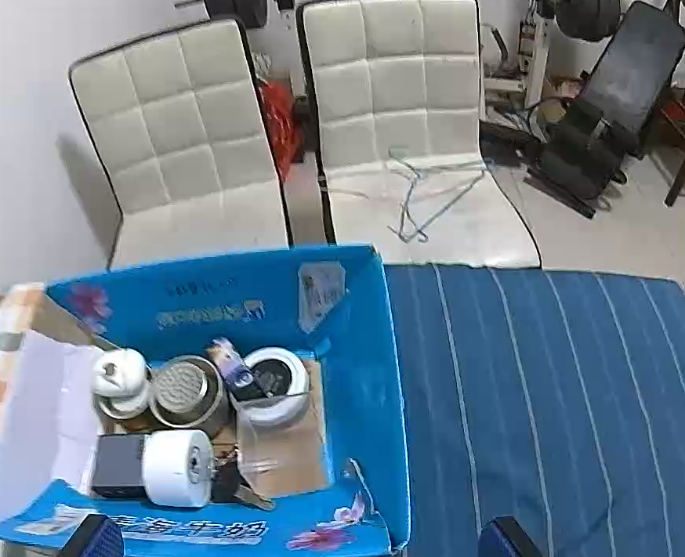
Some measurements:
Let me know the depth of pixel <42, 410>.
Answer: 38.8 cm
Tell me the distance between the camera and the striped blue cloth at <538, 404>.
Answer: 44.8 cm
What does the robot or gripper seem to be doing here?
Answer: It seems to be positioned over a box of small items, perhaps to pick something out or put something in, though it isn't holding anything yet.
How far from the camera would you say pixel <434, 424> is?
Answer: 44.1 cm
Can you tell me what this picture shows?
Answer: An open blue cardboard box holding assorted small items sits beside a striped blue cloth, with two white padded chairs behind, a hanger on one of them, and what looks like exercise equipment in the background.
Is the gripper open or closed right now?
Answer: The gripper is open, with its two tips wide apart.
